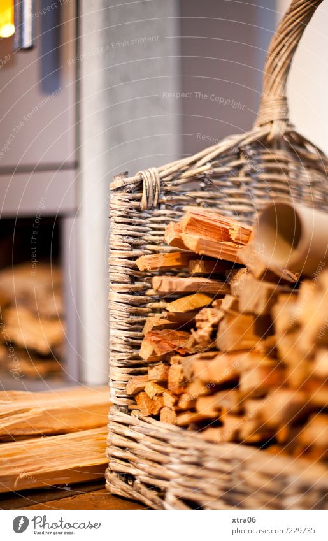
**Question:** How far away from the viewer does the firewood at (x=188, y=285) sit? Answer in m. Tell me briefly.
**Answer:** Estimated at 0.904m.

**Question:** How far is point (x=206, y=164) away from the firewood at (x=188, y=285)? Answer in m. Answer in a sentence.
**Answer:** It's about 0.183m.

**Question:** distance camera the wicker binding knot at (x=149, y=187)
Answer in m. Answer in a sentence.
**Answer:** The camera is 0.940m from the wicker binding knot at (x=149, y=187).

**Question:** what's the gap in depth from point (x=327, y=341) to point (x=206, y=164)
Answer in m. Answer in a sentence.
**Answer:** The gap is 0.229m.

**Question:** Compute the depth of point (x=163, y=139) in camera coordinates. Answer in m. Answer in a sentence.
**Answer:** Its depth is about 1.243m.

